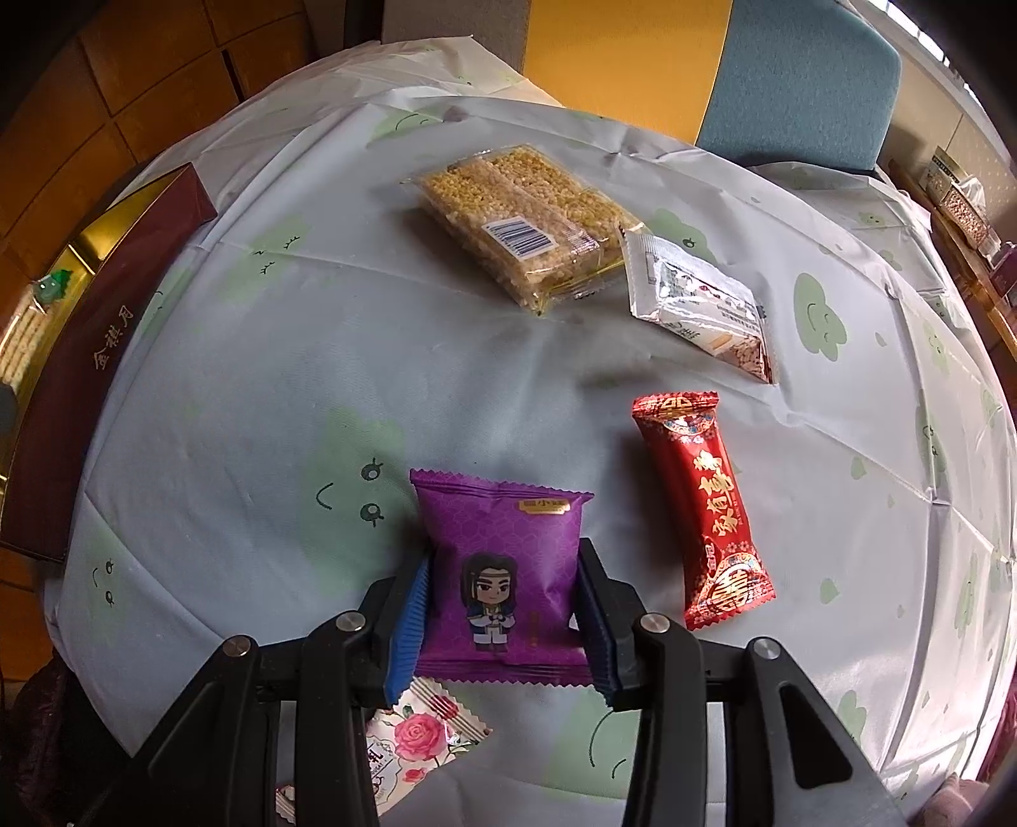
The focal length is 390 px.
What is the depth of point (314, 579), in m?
0.12
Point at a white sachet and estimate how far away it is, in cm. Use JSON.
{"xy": [700, 299], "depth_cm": 13.8}
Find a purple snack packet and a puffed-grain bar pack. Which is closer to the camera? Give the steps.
Purple snack packet: at (509, 509), depth ≈ 10.3 cm
Puffed-grain bar pack: at (522, 217), depth ≈ 15.1 cm
Comparison: 10.3 < 15.1
Closer: purple snack packet
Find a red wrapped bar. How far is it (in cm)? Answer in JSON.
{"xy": [706, 509], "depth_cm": 11.2}
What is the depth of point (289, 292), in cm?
15.9
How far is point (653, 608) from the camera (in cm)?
11.5
